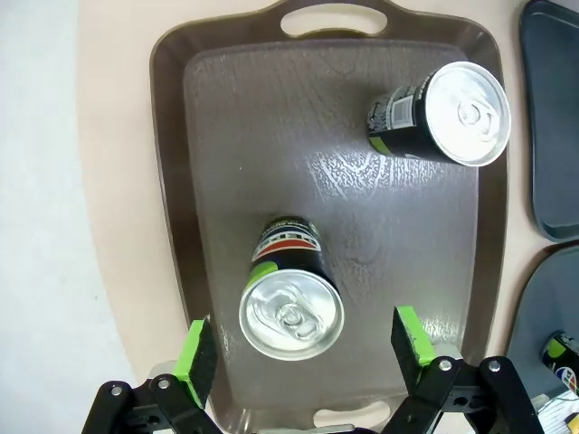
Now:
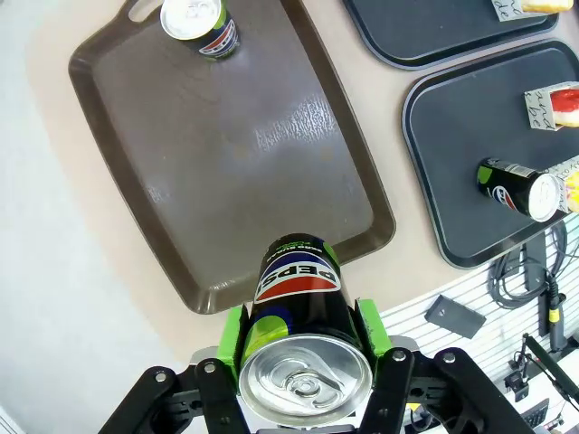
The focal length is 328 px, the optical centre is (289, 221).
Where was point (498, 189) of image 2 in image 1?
[565, 369]
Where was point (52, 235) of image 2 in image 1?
[43, 267]
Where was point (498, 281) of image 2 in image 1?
hidden
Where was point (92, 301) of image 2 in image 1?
[78, 361]
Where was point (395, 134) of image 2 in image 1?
[510, 297]
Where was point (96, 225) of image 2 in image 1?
[115, 287]
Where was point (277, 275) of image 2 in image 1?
moved
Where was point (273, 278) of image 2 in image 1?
moved
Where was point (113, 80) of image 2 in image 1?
[217, 101]
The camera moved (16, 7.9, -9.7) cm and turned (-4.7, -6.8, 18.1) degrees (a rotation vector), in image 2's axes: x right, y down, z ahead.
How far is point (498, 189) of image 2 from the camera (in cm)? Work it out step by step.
In image 1: (565, 369)
Lens distortion: too large to triangulate
Estimated depth ≈ 32.5 cm
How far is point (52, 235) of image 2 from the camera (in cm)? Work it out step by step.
In image 1: (43, 267)
Lens distortion: too large to triangulate
Estimated depth ≈ 41.4 cm
